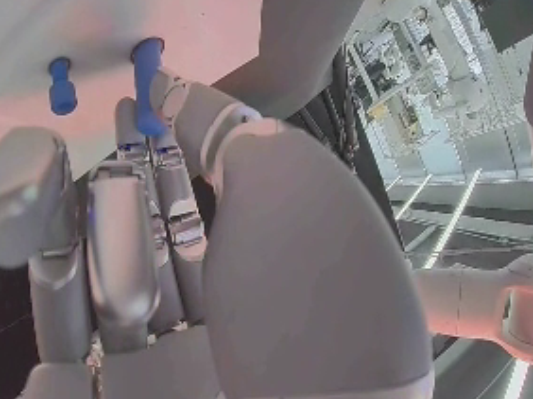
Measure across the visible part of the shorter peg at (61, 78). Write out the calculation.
True span ≈ 2.4 cm
Opposite edges: (61, 57), (63, 114)
Span in the image = √((63 - 61)² + (114 - 57)²) = 57 px
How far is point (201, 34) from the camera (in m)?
0.161
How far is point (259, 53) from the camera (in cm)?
24.1
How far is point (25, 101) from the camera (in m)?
0.109
